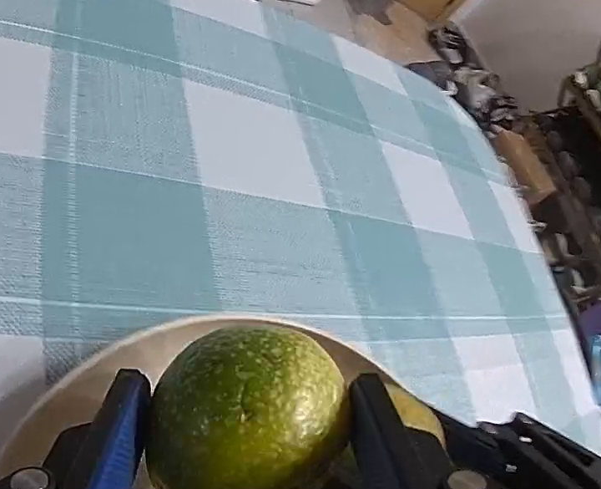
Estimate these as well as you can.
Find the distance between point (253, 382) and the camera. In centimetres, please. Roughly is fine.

Roughly 10 cm

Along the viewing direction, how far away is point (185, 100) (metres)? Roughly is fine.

Roughly 0.28 m

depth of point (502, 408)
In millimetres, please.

Roughly 321 mm

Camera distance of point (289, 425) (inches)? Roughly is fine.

Roughly 4 in

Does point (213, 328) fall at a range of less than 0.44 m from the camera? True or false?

True

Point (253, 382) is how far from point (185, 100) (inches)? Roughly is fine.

Roughly 9 in

